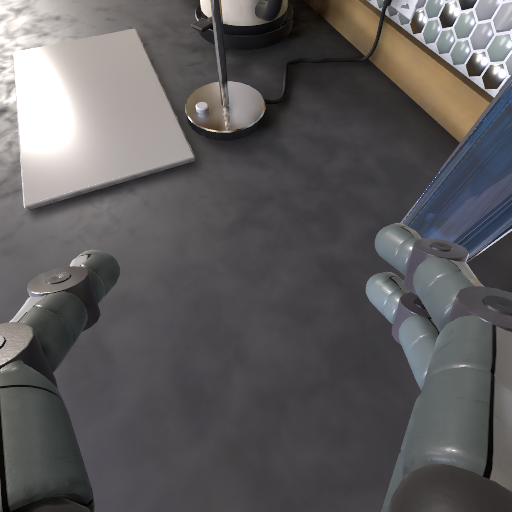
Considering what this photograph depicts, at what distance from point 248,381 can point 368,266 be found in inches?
6.76

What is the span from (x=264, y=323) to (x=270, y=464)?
0.113 m

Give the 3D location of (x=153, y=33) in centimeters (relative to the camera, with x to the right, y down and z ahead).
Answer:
(-19.0, -41.3, 54.6)

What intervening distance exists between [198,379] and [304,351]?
0.099m

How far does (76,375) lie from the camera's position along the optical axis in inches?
10.36

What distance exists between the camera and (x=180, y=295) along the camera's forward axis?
30.0 cm

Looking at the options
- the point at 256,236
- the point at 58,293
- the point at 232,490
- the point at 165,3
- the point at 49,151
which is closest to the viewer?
the point at 58,293

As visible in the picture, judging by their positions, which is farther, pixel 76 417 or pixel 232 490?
pixel 76 417

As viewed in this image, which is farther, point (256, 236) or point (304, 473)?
point (256, 236)

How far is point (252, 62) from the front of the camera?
0.502m

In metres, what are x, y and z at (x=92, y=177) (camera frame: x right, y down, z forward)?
(-0.203, -0.097, 0.365)

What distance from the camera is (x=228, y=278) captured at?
309mm

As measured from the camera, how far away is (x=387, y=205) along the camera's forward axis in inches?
14.05

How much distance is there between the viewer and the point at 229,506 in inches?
8.67

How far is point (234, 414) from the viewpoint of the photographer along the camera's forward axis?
24.9 centimetres

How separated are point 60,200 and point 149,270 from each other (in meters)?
0.154

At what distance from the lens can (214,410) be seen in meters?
0.251

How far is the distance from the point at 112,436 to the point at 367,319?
247 mm

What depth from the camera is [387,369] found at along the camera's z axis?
0.267 m

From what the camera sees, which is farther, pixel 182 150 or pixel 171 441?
pixel 182 150

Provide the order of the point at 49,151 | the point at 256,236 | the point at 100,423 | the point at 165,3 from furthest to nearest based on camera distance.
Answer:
the point at 165,3
the point at 49,151
the point at 256,236
the point at 100,423

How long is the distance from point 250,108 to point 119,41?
302 mm

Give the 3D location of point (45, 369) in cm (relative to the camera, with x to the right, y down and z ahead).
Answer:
(-5.6, 3.0, 7.8)
